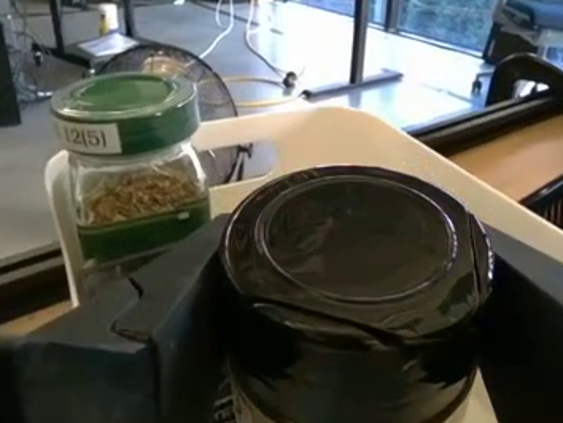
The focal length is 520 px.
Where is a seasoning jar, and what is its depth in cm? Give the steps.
Pixel: (126, 113)
Opposite edges: (72, 189), (204, 172)
Apparent span = √((204 - 72)² + (189 - 172)²) = 133 px
Physical span ≈ 4.0 cm
Distance from the camera = focal length × physical span / apparent span = 520 × 4.0 / 133 = 15.6 cm
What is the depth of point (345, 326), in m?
0.073
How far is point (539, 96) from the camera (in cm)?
47.0
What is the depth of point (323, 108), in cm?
24.0
